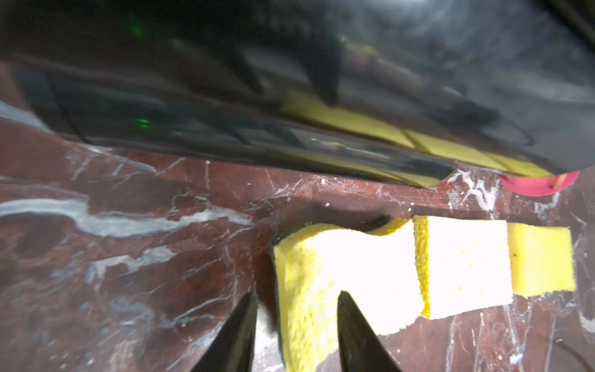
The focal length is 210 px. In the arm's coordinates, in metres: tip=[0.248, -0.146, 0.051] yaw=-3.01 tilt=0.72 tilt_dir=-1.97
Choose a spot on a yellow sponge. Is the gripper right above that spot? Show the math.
Yellow sponge: at (461, 248)
Going straight down, the gripper lands at: (284, 292)
Offset right in the picture ≈ 0.172 m
Offset up in the picture ≈ 0.010 m
Picture right, in the arm's axes = (cos(yaw), sin(yaw)) = (cos(-3.01), sin(-3.01)) = (-0.991, -0.131)
Picture up, in the arm's axes = (-sin(yaw), cos(yaw)) = (0.131, -0.991)
Move = offset right * picture right + offset up * picture up = 0.172 * (-0.991, -0.131) + 0.010 * (0.131, -0.991) = (-0.169, -0.032) m
Goal = tip + move = (0.248, -0.146) + (-0.169, -0.032) = (0.079, -0.178) m
Distance to move = sqrt((-0.169)^2 + (-0.032)^2) = 0.172 m
Lined up (within 0.02 m)? 0.172 >= 0.02, so no
